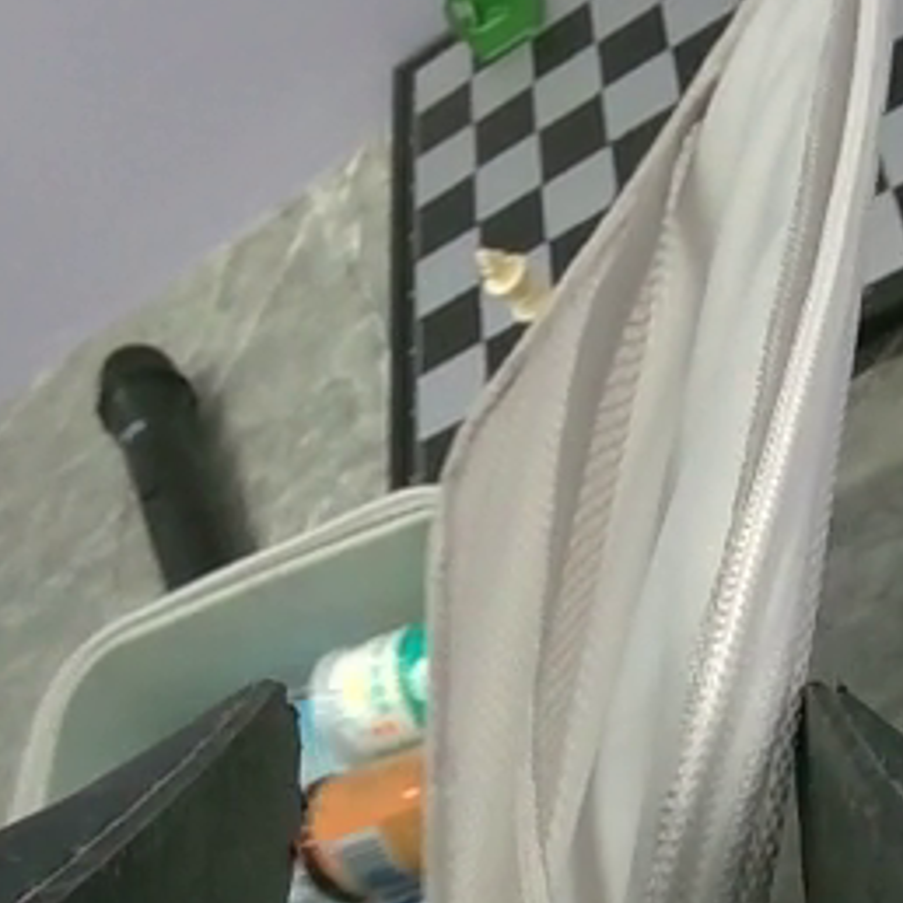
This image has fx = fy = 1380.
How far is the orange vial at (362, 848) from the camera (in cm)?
45.7
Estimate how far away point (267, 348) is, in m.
0.714
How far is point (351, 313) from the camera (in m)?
0.682
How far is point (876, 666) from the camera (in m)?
0.420
